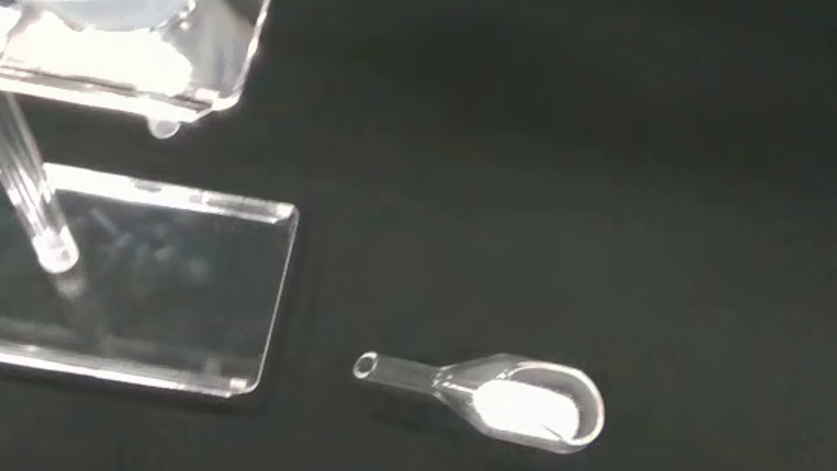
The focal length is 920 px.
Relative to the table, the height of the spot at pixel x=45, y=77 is 180 millimetres.
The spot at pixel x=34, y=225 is 42 millimetres above the table.
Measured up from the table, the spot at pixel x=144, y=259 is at 0 millimetres.
